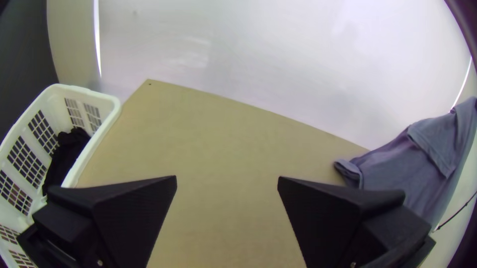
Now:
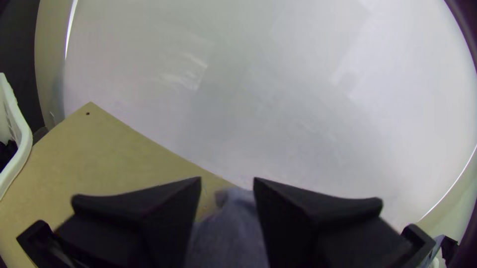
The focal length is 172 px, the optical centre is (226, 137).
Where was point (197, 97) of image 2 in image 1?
[210, 64]
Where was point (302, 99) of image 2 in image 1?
[270, 52]
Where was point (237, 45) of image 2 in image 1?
[226, 32]
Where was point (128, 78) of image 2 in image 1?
[164, 63]
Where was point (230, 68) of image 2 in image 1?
[225, 44]
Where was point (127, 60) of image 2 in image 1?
[161, 52]
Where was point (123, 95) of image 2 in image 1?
[162, 74]
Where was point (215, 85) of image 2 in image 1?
[219, 55]
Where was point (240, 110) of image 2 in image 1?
[237, 66]
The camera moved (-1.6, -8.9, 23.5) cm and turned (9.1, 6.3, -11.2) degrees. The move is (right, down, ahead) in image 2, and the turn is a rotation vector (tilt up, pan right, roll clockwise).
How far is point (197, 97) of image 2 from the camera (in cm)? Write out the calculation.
Same point in image 1: (210, 64)
Lens distortion: too large to triangulate
Estimated depth ≈ 31.9 cm
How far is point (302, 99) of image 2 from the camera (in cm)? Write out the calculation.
Same point in image 1: (270, 52)
Lens distortion: too large to triangulate
Estimated depth ≈ 27.7 cm
